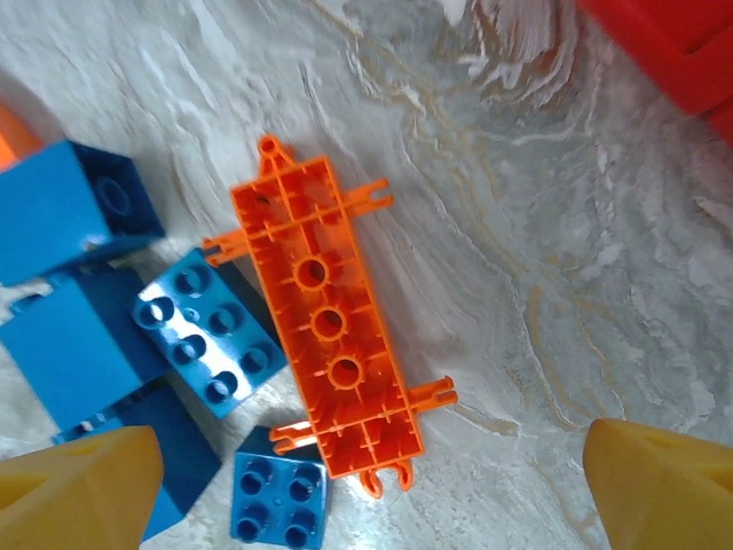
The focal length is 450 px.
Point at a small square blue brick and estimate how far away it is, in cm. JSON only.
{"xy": [278, 499], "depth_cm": 14.6}
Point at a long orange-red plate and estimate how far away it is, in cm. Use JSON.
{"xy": [326, 321], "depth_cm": 14.2}
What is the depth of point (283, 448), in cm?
14.1
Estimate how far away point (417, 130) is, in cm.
15.1
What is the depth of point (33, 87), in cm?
15.7
